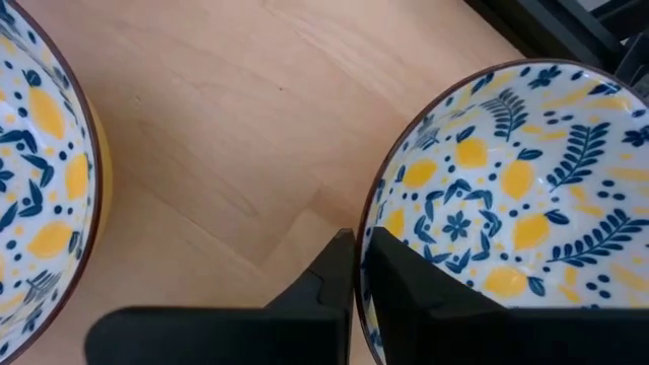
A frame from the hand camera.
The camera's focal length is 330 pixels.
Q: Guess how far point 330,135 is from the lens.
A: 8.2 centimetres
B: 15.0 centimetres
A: B: 15.0 centimetres
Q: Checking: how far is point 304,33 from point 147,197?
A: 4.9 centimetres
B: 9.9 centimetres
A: B: 9.9 centimetres
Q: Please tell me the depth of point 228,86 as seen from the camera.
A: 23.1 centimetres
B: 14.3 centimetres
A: B: 14.3 centimetres
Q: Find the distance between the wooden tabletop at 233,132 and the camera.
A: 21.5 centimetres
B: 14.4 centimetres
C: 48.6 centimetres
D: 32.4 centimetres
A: B: 14.4 centimetres
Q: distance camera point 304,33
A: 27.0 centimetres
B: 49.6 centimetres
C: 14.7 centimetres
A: C: 14.7 centimetres
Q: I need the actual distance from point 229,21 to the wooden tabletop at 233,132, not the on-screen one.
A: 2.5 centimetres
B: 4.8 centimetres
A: B: 4.8 centimetres
